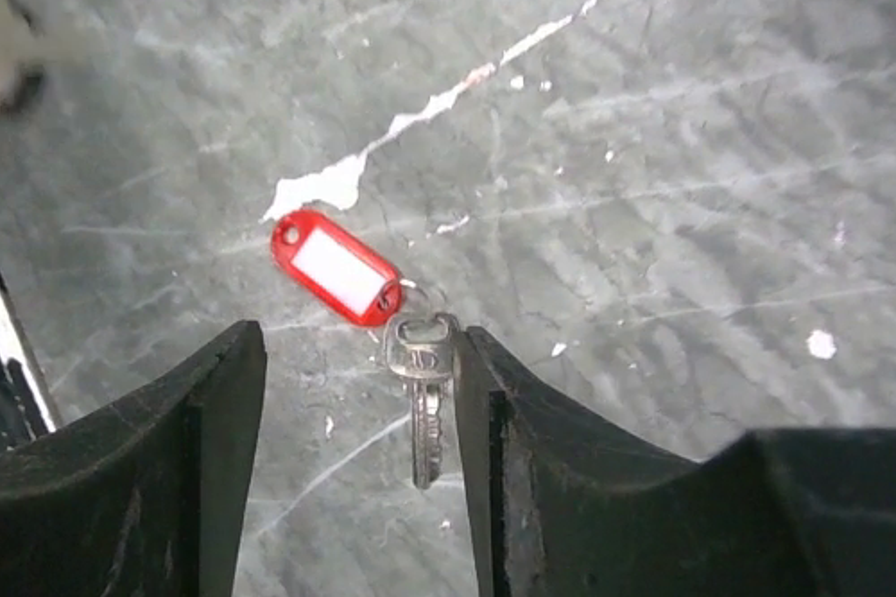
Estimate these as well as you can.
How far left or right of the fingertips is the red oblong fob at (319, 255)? Around 1.8 centimetres left.
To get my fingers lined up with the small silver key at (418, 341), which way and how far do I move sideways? That's 1.3 centimetres right.
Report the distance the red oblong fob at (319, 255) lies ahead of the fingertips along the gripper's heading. The red oblong fob at (319, 255) is 5.9 centimetres ahead.
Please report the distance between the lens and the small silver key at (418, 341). Around 21.5 centimetres.
